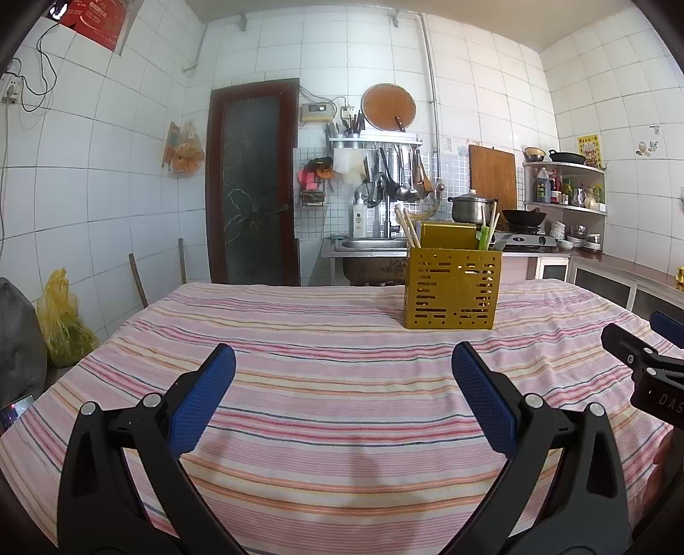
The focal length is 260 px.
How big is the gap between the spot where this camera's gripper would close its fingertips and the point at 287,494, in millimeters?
124

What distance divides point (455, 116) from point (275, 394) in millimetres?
2003

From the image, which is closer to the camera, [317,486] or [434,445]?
[317,486]

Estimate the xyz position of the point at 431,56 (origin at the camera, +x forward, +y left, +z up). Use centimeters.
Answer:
(141.3, -67.7, 162.7)

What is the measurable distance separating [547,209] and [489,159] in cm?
71.5

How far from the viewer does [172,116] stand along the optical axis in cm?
133.0

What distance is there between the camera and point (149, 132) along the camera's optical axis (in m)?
1.127

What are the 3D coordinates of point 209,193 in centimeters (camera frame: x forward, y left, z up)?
(160.5, 91.7, 54.5)

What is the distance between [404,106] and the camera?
1502 mm

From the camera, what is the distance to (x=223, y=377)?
0.303 feet

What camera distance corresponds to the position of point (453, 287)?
37.9 cm

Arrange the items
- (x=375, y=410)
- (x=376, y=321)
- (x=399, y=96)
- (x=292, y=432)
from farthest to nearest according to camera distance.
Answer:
(x=399, y=96) > (x=376, y=321) > (x=375, y=410) > (x=292, y=432)

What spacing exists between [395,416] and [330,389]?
0.075m

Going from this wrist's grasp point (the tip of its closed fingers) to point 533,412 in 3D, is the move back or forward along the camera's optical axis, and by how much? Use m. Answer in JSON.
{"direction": "back", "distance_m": 0.077}

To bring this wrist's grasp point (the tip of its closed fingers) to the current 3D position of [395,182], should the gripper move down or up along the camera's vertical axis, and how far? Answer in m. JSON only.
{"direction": "up", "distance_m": 0.574}

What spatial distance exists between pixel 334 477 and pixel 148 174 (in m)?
1.742

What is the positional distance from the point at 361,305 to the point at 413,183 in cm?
131.8

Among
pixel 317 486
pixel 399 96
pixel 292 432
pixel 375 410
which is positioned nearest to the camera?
pixel 317 486

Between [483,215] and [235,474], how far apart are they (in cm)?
148.7

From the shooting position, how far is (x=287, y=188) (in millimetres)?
1627

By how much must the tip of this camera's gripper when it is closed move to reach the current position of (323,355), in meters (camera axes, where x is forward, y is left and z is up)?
(0.195, 0.024, -0.072)

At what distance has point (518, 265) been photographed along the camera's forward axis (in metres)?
1.257

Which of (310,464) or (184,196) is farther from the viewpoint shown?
(184,196)

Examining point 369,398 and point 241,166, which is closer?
point 369,398

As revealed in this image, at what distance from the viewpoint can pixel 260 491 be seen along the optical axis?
12.9cm

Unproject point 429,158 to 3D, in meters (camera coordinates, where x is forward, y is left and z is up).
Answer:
(1.596, -0.588, 0.764)

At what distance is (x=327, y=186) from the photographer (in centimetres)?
161.9
